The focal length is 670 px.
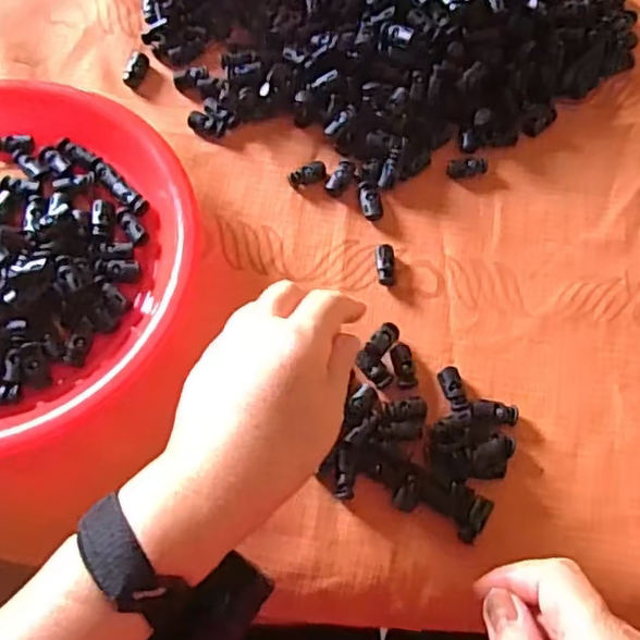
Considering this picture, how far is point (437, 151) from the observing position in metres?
0.482

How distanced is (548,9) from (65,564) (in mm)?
487

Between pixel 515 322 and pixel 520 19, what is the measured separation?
22.8cm

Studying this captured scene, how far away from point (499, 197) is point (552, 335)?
4.28 inches

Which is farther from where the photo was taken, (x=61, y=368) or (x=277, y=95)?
(x=277, y=95)

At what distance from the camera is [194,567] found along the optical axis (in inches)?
11.42

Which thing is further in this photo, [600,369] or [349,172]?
[349,172]

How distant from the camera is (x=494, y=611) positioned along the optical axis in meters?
0.309

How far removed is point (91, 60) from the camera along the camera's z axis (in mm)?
516

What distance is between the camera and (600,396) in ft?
1.388

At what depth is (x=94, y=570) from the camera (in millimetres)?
276

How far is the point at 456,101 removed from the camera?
0.481 meters

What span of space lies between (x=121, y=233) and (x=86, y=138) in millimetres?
80

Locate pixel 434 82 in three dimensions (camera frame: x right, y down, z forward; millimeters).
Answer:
(82, -170, 479)

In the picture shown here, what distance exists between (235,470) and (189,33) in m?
0.373

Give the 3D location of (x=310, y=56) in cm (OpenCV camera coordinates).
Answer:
(-0.7, -19.2, 48.9)

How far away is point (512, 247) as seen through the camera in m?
0.464

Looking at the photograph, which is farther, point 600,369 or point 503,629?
point 600,369

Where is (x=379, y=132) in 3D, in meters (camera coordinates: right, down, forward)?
(0.042, -0.133, 0.476)

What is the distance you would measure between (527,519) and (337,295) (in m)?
0.176

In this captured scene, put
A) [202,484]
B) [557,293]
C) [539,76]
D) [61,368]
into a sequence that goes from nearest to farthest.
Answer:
[202,484] < [61,368] < [557,293] < [539,76]

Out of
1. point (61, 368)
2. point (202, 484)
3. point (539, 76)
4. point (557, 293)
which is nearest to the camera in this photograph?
point (202, 484)

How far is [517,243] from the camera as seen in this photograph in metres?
0.465
